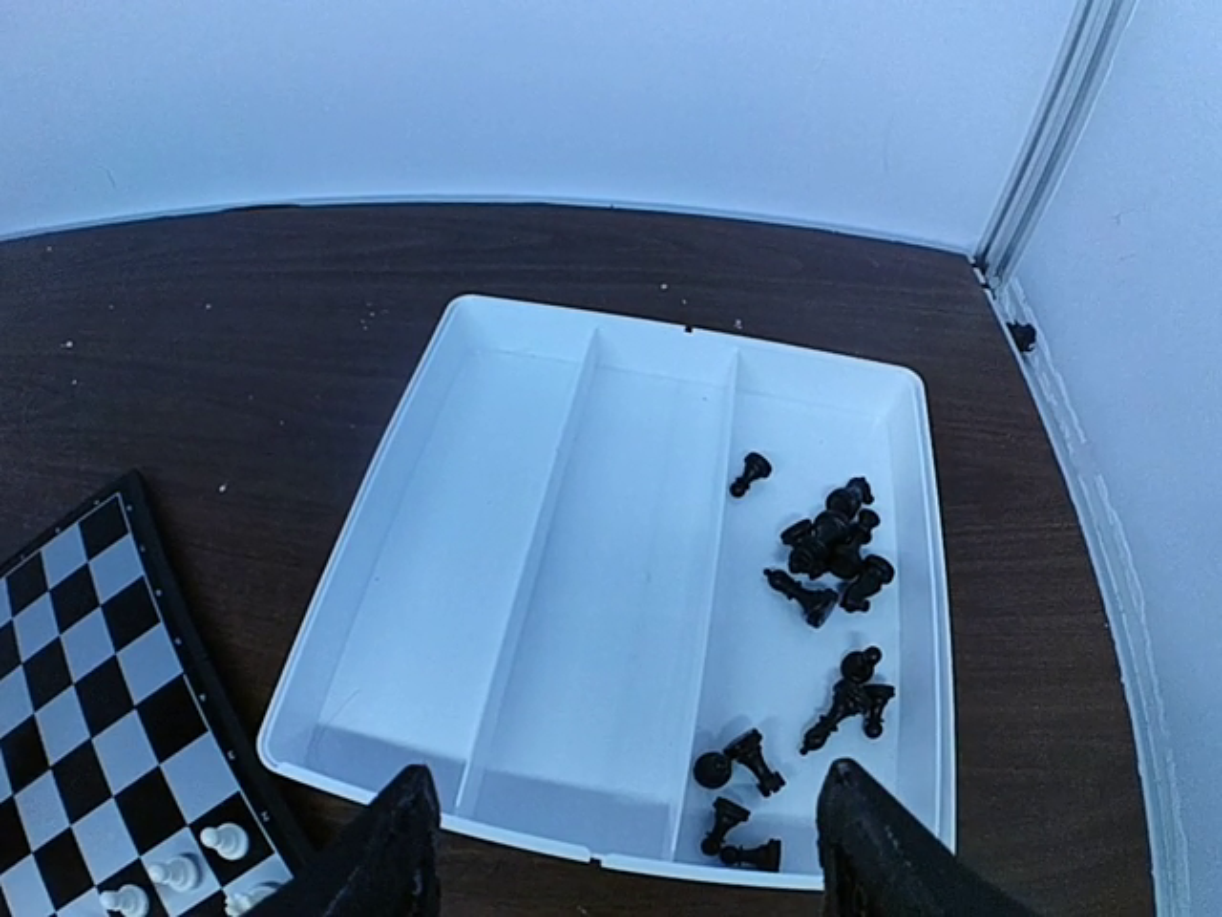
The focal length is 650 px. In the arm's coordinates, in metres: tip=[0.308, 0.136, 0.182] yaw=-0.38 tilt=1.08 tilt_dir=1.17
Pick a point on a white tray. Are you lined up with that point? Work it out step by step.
White tray: at (545, 619)
Going straight down, the gripper lands at: (617, 852)
Gap right in the picture ≈ -0.031 m
Gap up in the picture ≈ 0.103 m
Picture right, in the arm's axes = (cos(yaw), sin(yaw)) = (cos(-0.38), sin(-0.38)) = (0.929, -0.371)
Picture up, in the arm's axes = (-sin(yaw), cos(yaw)) = (0.371, 0.929)
Move = gap right × picture right + gap up × picture up = -0.031 × (0.929, -0.371) + 0.103 × (0.371, 0.929) = (0.009, 0.107) m
Target = tip + move = (0.308, 0.136) + (0.009, 0.107) = (0.317, 0.243) m
Length of the move = √(0.009² + 0.107²) = 0.107 m
Lined up (within 0.02 m)? 0.107 ≥ 0.02, so no
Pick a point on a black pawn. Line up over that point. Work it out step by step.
Black pawn: at (757, 467)
Going straight down, the gripper lands at: (617, 852)
Gap right in the picture ≈ 0.074 m
Gap up in the picture ≈ 0.182 m
Picture right, in the arm's axes = (cos(yaw), sin(yaw)) = (cos(-0.38), sin(-0.38)) = (0.929, -0.371)
Picture up, in the arm's axes = (-sin(yaw), cos(yaw)) = (0.371, 0.929)
Move = gap right × picture right + gap up × picture up = 0.074 × (0.929, -0.371) + 0.182 × (0.371, 0.929) = (0.136, 0.142) m
Target = tip + move = (0.308, 0.136) + (0.136, 0.142) = (0.444, 0.278) m
Length of the move = √(0.136² + 0.142²) = 0.197 m
Lined up to begin with (within 0.02 m)? 0.197 ≥ 0.02, so no
